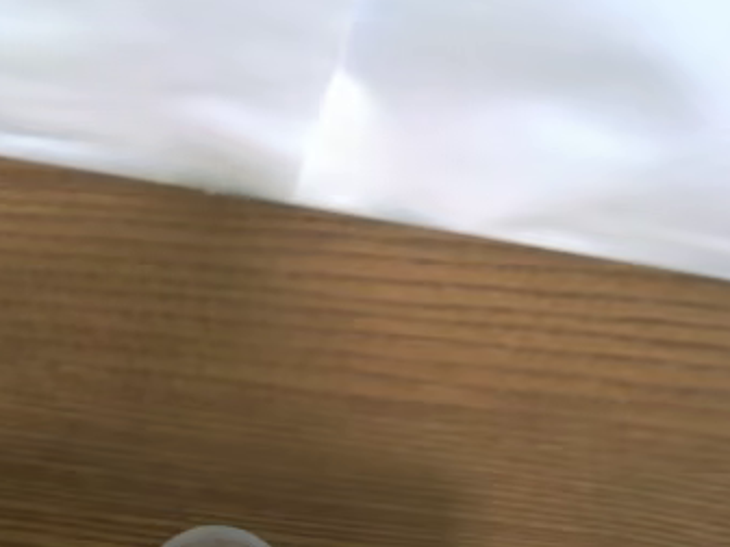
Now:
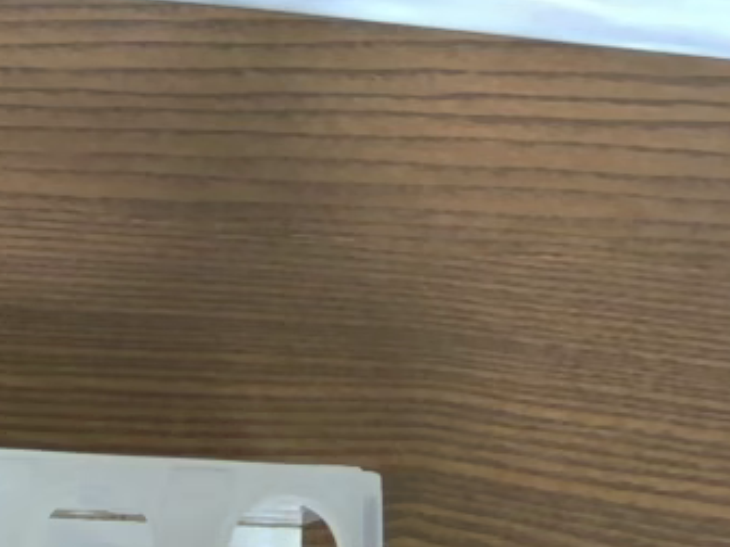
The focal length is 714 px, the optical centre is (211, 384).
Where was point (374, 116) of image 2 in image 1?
[562, 334]
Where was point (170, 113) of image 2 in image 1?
[378, 319]
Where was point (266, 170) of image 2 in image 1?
[469, 377]
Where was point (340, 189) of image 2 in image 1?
[539, 400]
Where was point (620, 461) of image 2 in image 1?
out of view
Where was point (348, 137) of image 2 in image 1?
[541, 352]
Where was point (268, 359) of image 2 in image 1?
out of view
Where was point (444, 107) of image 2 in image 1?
[624, 331]
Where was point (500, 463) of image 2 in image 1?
out of view
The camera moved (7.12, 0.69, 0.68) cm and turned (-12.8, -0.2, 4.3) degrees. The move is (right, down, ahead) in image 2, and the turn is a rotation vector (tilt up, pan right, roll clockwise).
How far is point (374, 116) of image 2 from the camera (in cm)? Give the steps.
Same point in image 1: (562, 334)
Lens distortion: small
With the camera's turn undone = (562, 334) rotated by (12.8, 0.2, -4.3) degrees = (570, 140)
Disparity in x = 570 - 374 = 196 px
Pixels from centre = 570 - 211 = 359 px
Depth = (focal length · move right - pixels from centre · move ahead) / disparity = (714 · 7.12 - 359 · 0.68) / 196 = (5083.68 - 244.12) / 196 = 4839.56 / 196 = 24.7 cm
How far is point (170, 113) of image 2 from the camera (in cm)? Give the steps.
Same point in image 1: (378, 319)
Lens distortion: small
With the camera's turn undone = (378, 319) rotated by (12.8, 0.2, -4.3) degrees = (377, 139)
Disparity in x = 377 - 170 = 207 px
Pixels from centre = 377 - 211 = 166 px
Depth = (focal length · move right - pixels from centre · move ahead) / disparity = (714 · 7.12 - 166 · 0.68) / 207 = (5083.68 - 112.88) / 207 = 4970.8 / 207 = 24.0 cm
